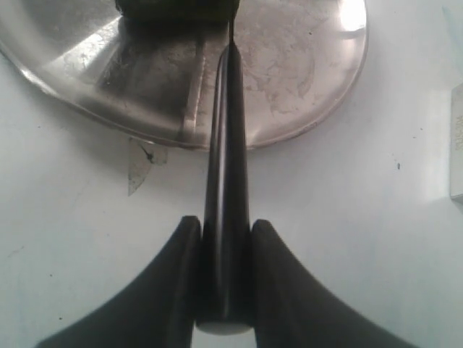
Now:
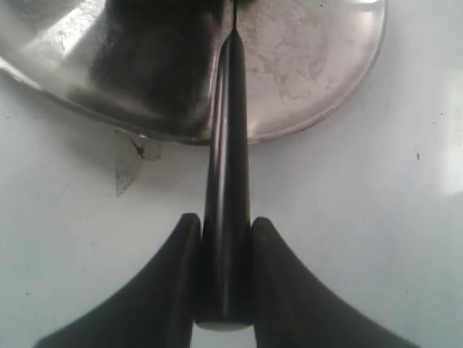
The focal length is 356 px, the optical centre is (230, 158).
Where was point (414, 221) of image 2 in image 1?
[395, 223]
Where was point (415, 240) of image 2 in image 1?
[396, 240]
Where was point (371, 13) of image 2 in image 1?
[354, 40]
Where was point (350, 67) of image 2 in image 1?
[335, 86]
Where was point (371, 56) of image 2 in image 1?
[354, 78]
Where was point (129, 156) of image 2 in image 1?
[139, 161]
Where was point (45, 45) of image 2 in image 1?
[69, 65]
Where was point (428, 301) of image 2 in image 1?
[408, 296]
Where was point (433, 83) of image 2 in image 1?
[411, 102]
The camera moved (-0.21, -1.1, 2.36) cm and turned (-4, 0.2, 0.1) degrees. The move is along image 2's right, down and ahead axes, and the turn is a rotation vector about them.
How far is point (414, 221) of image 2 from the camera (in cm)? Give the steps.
Same point in image 1: (395, 223)
Lens distortion: small
With the camera's turn undone = (395, 223) rotated by (4, -0.2, -0.1) degrees = (392, 197)
Parallax in y = 197 - 221 = -24 px
Pixels from centre = 197 - 158 = 39 px
Depth = (focal length · move down - pixels from centre · move ahead) / parallax = (356 · (-1.1) - 39 · 2.36) / (-24) = (-391.6 - 92.04) / (-24) = -483.64 / (-24) = 20.2 cm
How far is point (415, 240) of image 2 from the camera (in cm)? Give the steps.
Same point in image 1: (396, 240)
Lens distortion: small
With the camera's turn undone = (396, 240) rotated by (4, -0.2, -0.1) degrees = (392, 214)
Parallax in y = 214 - 240 = -26 px
Pixels from centre = 214 - 158 = 56 px
Depth = (focal length · move down - pixels from centre · move ahead) / parallax = (356 · (-1.1) - 56 · 2.36) / (-26) = (-391.6 - 132.16) / (-26) = -523.76 / (-26) = 20.1 cm
